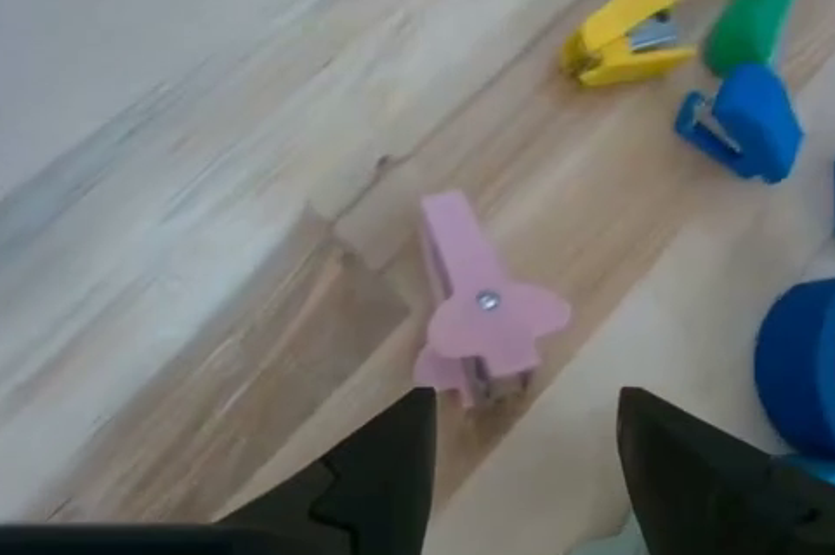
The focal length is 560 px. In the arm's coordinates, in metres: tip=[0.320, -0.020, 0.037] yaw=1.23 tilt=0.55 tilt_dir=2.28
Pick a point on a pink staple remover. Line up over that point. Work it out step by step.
Pink staple remover: at (479, 325)
Going straight down, the gripper lands at: (460, 401)
Gap right in the image ≈ -0.004 m
Gap up in the image ≈ 0.019 m
Image right, in the arm's axes = (cos(yaw), sin(yaw)) = (cos(1.23), sin(1.23)) = (0.334, 0.942)
Image up, in the arm's axes = (-sin(yaw), cos(yaw)) = (-0.942, 0.334)
Move = gap right × image right + gap up × image up = -0.004 × (0.334, 0.942) + 0.019 × (-0.942, 0.334) = (-0.019, 0.003) m
Goal = tip + move = (0.320, -0.020) + (-0.019, 0.003) = (0.301, -0.017) m
Length of the move = √((-0.019)² + 0.003²) = 0.019 m
Lined up before the move (within 0.02 m)? 0.019 < 0.02, so yes
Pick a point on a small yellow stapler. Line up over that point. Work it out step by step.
Small yellow stapler: at (627, 37)
Going straight down, the gripper lands at: (460, 401)
Gap right in the image ≈ 0.046 m
Gap up in the image ≈ 0.109 m
Image right, in the arm's axes = (cos(yaw), sin(yaw)) = (cos(1.23), sin(1.23)) = (0.334, 0.942)
Image up, in the arm's axes = (-sin(yaw), cos(yaw)) = (-0.942, 0.334)
Move = gap right × image right + gap up × image up = 0.046 × (0.334, 0.942) + 0.109 × (-0.942, 0.334) = (-0.087, 0.080) m
Goal = tip + move = (0.320, -0.020) + (-0.087, 0.080) = (0.233, 0.060) m
Length of the move = √((-0.087)² + 0.080²) = 0.118 m
Lined up before the move (within 0.02 m)? 0.118 ≥ 0.02, so no
